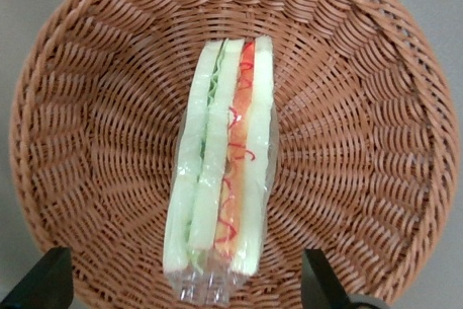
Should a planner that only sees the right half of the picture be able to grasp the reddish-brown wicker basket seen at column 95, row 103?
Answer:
No.
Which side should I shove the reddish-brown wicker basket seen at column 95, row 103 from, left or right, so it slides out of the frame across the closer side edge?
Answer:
Right.
